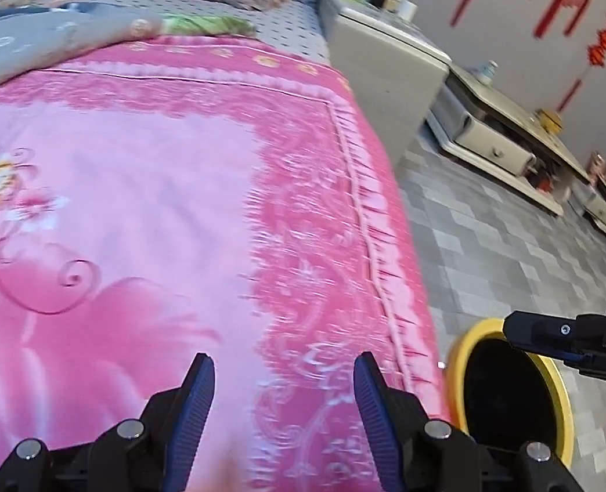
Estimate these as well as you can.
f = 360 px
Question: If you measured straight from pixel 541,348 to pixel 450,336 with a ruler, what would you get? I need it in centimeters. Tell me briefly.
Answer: The straight-line distance between pixel 541,348 and pixel 450,336 is 94.9 cm.

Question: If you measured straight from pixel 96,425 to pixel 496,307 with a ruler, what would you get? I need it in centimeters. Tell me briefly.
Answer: The straight-line distance between pixel 96,425 and pixel 496,307 is 139.3 cm.

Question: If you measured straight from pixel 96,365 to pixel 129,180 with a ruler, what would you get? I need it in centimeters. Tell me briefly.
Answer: The straight-line distance between pixel 96,365 and pixel 129,180 is 20.0 cm.

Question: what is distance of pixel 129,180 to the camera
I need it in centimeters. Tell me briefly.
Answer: The estimated depth of pixel 129,180 from the camera is 32.9 cm.

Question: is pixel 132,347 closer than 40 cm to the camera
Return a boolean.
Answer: true

